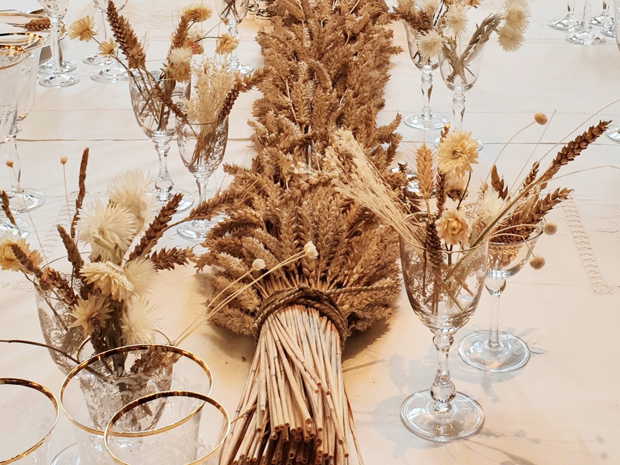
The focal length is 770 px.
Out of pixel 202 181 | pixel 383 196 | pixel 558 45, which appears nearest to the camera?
pixel 383 196

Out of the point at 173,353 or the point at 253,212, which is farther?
the point at 253,212

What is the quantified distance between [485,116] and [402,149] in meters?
0.28

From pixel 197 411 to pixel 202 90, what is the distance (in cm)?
66

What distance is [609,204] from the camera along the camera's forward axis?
4.68 feet

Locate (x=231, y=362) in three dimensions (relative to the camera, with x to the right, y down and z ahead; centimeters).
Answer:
(-10, 17, 102)

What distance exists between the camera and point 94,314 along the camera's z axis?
71cm

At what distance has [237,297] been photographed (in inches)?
40.3

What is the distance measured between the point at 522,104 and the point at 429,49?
0.46 m

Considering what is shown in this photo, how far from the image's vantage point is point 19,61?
1255mm

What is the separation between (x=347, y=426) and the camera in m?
0.83

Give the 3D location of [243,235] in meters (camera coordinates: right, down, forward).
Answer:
(-0.10, 0.00, 1.14)

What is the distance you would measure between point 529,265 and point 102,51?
0.77 meters

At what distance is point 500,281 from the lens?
3.29 feet

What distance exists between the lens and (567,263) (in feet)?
4.10

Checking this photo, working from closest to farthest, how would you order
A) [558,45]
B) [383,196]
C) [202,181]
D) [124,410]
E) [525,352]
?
[124,410]
[383,196]
[525,352]
[202,181]
[558,45]

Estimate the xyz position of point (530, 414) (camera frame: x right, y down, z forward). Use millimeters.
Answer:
(271, 224, 944)

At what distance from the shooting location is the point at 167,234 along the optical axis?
1324 millimetres

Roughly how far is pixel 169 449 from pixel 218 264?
47 centimetres

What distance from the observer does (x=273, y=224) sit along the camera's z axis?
1.14 meters

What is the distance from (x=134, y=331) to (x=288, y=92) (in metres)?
0.94

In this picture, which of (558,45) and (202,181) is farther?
(558,45)

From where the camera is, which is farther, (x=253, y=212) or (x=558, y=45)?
(x=558, y=45)
